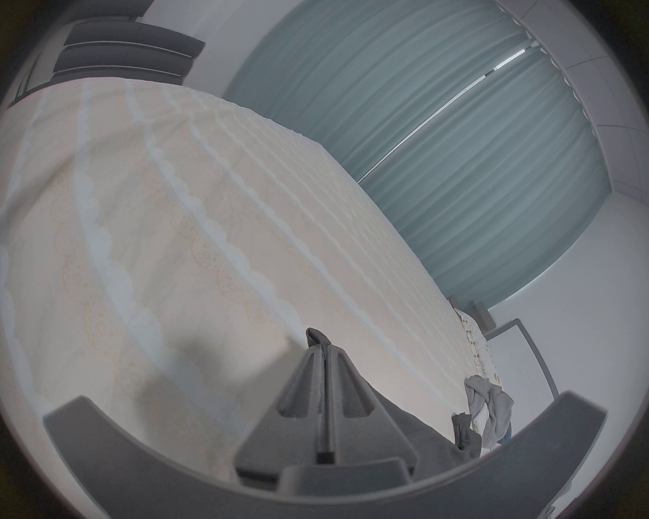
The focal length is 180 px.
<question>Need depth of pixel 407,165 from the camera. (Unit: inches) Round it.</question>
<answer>45</answer>
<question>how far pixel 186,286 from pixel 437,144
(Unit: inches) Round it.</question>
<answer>62</answer>
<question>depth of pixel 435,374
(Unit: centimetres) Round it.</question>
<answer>26</answer>
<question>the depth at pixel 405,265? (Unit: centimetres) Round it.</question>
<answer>55</answer>
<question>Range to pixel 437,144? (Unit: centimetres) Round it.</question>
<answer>101</answer>
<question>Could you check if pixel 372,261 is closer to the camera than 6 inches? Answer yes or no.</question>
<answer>no</answer>
